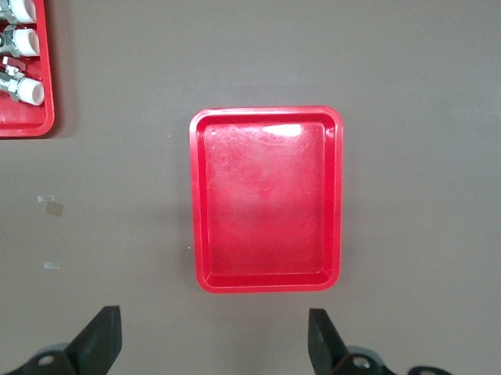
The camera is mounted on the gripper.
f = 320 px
### Looking at the wrist camera feed, what's the up/down separation between the tray at pixel (267, 164) and the gripper's pointing line? Report lengths in cm. A rough figure will do.
Up 7 cm.

### With 24 cm more along my pointing direction, would I still be short of the tray at pixel (267, 164)? Write 1 for yes and 0 for no.
1

### Side offset from my fingertips to the tray at pixel (267, 164)? Report lengths in cm. A rough figure will do.
Right 7 cm.

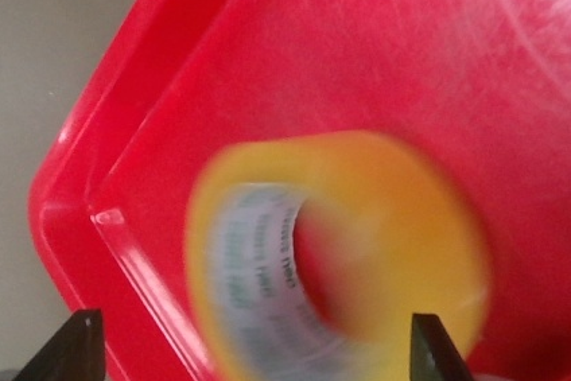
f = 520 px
### Looking at the wrist camera feed, what's the up/down separation between the tape and the gripper's pointing line? Report lengths in cm. A rough figure will do.
Down 3 cm.

### With 2 cm more along my pointing direction, would I still be short of the tape? Write 1 for yes and 0 for no.
1

### Side offset from my fingertips to the tape? Report lengths in cm. A rough figure will do.
Right 2 cm.

